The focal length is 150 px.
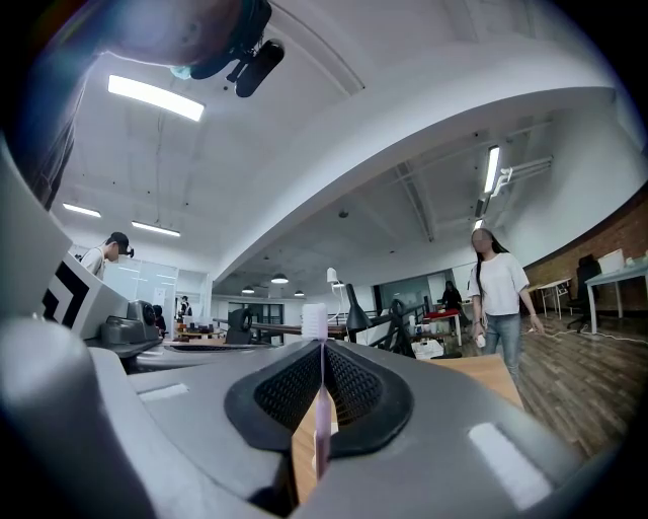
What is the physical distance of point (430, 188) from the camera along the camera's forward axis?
282.7cm

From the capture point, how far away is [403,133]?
2.748 ft

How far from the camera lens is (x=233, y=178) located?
2602mm

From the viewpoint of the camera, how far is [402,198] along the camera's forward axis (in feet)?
10.511

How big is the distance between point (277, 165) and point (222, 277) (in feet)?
10.404

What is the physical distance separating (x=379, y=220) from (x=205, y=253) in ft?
17.077

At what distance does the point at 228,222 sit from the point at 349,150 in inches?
155.95

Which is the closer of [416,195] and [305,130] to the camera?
[305,130]

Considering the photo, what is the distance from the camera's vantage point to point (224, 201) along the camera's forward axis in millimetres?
3112

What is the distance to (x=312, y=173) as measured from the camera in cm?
151.5

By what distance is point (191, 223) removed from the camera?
142.13 inches

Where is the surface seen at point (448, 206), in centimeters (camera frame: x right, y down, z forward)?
(335.0, -147.6, 334.2)

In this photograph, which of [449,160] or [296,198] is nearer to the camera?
[296,198]

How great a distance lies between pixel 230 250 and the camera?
319.4cm

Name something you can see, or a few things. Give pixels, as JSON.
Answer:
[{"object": "thin toothbrush", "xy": [315, 320]}]

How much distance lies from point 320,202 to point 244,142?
1.920 metres

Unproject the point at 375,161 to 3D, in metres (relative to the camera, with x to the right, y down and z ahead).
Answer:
(0.393, -0.766, 1.028)

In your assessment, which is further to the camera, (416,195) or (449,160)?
(416,195)
